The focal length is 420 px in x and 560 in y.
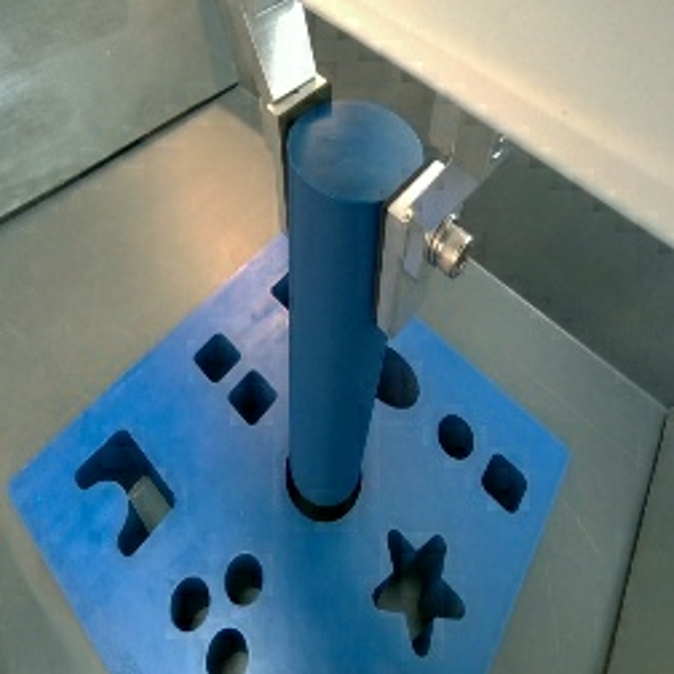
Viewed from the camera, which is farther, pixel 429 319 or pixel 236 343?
pixel 429 319

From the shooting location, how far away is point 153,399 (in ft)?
0.804

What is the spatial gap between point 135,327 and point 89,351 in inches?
1.38

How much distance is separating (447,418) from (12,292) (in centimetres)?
34.9

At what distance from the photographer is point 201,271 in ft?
1.190

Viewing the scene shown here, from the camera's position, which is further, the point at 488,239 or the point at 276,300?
the point at 488,239

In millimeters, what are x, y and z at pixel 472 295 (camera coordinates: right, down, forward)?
(122, -28, 379)

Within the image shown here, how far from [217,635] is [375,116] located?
0.182 metres

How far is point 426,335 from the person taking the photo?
11.31 inches

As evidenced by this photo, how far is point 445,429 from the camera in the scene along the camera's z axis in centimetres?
26.5

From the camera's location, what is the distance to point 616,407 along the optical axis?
33.6 centimetres

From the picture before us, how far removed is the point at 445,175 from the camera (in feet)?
0.352

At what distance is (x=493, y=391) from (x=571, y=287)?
0.144 m

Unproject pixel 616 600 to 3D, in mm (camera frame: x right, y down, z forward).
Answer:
(178, 126, 266)

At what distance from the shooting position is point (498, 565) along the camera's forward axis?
0.219 m

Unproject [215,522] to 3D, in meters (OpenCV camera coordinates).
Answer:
(-0.064, 0.073, 0.216)

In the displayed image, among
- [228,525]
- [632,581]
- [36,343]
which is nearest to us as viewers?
[228,525]

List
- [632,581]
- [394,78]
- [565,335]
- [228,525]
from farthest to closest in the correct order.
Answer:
[394,78] → [565,335] → [632,581] → [228,525]

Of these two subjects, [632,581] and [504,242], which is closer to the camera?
[632,581]

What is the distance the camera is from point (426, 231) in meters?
0.104

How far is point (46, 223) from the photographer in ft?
1.223

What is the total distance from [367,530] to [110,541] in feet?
0.430

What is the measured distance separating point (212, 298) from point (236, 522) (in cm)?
12.0
